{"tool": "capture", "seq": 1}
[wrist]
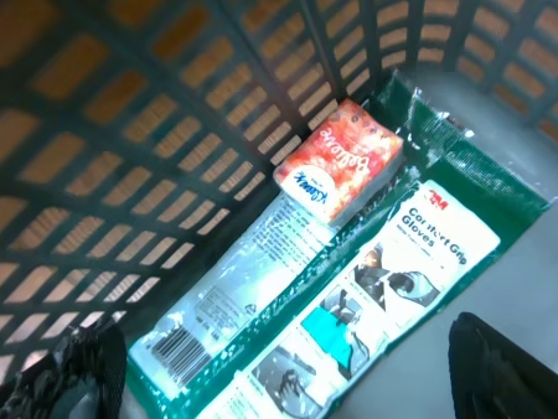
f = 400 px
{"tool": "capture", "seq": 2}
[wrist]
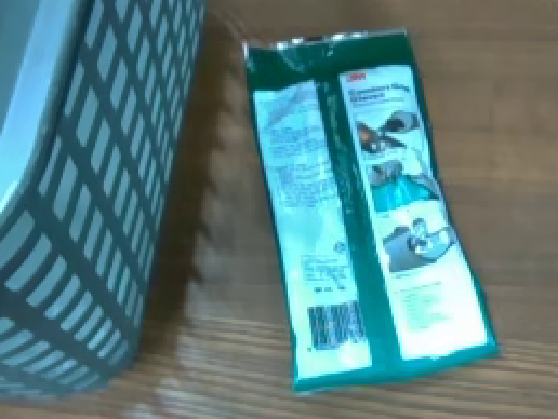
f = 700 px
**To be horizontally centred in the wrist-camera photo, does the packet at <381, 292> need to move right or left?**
Left.

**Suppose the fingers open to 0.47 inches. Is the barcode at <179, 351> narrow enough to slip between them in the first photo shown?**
No.

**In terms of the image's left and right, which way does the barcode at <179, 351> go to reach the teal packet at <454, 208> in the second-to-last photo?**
Right.

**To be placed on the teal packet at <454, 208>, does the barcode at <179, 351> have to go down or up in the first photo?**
Up.

